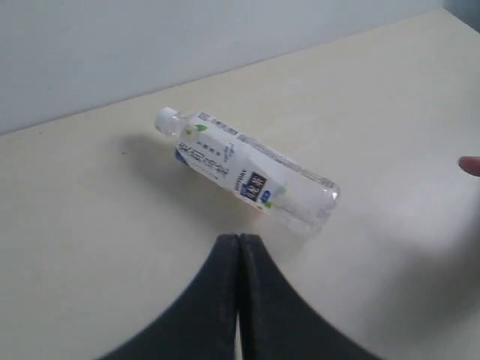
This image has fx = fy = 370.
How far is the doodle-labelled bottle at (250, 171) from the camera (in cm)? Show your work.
Physical size ≈ 21.0 cm
Edge pixels: (156, 120), (329, 215)
Size in the image = √((329 − 156)² + (215 − 120)²) = 197 px
Distance = focal length × physical size ÷ size in the image = 370 × 21.0 ÷ 197 = 39.4 cm
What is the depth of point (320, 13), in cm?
55.7
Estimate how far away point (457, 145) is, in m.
0.53
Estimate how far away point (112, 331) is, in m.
0.31
